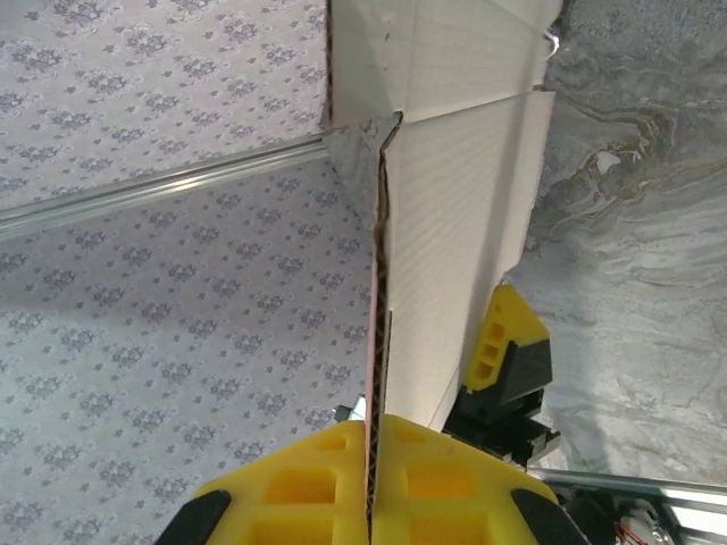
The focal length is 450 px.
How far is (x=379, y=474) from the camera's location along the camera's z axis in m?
0.07

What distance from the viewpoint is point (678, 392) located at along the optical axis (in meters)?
0.39

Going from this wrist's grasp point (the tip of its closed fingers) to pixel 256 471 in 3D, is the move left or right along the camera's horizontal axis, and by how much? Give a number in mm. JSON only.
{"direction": "left", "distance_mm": 18}

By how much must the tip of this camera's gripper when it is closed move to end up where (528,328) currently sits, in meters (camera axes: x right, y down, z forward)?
(0.094, -0.003, 0.164)

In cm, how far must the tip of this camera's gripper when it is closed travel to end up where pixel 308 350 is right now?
75.6

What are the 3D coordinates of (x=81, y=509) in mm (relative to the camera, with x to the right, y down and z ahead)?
(-435, 362, 672)

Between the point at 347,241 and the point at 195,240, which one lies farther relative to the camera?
the point at 347,241

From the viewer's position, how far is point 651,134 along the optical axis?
13.24 inches

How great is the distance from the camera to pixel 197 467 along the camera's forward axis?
0.73m

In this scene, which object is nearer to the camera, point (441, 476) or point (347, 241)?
point (441, 476)

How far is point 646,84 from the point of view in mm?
327

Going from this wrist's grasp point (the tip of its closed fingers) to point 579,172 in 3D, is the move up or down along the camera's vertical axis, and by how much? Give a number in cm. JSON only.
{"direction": "up", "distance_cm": 12.8}

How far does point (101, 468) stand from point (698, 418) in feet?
2.61

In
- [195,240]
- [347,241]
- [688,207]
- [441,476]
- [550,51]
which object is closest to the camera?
[441,476]

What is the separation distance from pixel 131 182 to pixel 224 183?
0.17 metres

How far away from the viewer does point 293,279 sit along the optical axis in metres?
0.88

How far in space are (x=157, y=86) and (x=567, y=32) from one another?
0.58m

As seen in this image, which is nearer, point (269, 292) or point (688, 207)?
point (688, 207)

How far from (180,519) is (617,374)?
481 millimetres

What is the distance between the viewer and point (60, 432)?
700 mm

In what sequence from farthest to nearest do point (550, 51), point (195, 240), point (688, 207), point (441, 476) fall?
1. point (195, 240)
2. point (550, 51)
3. point (688, 207)
4. point (441, 476)

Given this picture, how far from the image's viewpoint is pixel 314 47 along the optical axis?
28.73 inches

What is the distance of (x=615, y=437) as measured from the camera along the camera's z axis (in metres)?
0.48

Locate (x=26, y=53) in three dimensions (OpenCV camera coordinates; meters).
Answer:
(-0.414, -0.268, 0.538)

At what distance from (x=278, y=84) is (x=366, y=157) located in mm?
200

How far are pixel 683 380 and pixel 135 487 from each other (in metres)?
0.76

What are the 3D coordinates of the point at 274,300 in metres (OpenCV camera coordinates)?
(-0.174, 0.052, 0.854)
